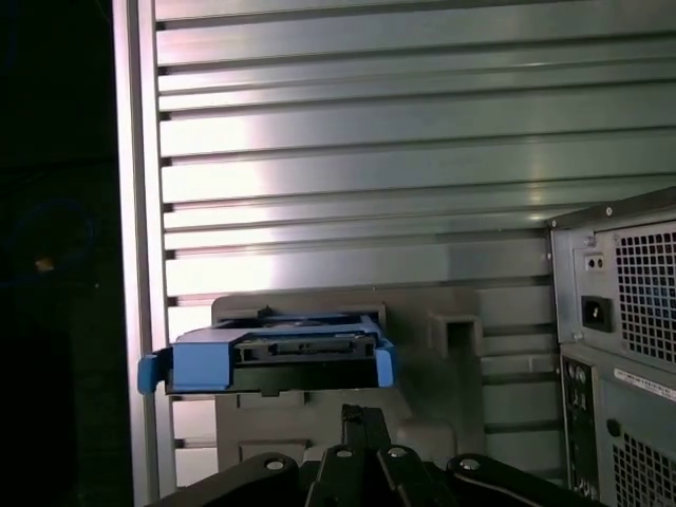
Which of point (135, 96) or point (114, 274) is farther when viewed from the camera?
point (114, 274)

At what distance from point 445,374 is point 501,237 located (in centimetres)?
12.2

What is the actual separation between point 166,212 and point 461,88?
272mm

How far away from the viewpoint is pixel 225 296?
1.153ft

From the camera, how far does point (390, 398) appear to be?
1.110 feet

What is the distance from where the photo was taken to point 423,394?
33.9cm

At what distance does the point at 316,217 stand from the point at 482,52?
19.9 cm

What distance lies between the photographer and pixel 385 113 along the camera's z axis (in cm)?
35.3

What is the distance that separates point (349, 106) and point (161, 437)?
12.72 inches

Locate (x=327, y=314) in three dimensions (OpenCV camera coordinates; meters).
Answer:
(-0.008, 0.043, 0.327)

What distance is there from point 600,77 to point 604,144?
0.06 meters

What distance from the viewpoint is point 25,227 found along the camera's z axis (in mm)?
1205

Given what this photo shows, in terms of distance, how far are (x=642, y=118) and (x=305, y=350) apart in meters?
0.35

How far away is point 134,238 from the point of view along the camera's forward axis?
0.35m

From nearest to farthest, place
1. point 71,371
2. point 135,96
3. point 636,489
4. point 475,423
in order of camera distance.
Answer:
1. point 636,489
2. point 475,423
3. point 135,96
4. point 71,371

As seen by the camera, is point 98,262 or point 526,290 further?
point 98,262

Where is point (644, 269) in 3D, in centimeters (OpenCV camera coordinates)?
(18.7, 0.7, 25.2)

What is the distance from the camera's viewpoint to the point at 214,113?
357 millimetres

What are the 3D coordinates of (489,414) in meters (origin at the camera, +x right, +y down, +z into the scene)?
(0.124, 0.128, 0.341)

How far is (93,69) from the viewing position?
1.22 meters

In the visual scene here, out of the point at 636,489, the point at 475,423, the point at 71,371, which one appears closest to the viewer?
the point at 636,489

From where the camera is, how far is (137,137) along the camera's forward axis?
0.36m

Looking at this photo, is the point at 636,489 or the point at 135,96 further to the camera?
the point at 135,96
